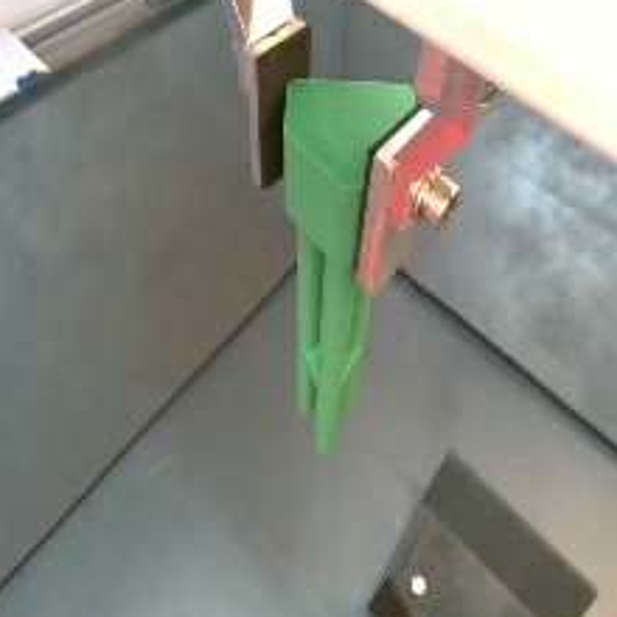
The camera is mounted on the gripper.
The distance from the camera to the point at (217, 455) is 0.378 meters.
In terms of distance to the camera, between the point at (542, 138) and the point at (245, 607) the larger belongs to the point at (542, 138).
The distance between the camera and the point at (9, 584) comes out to 0.322 meters.
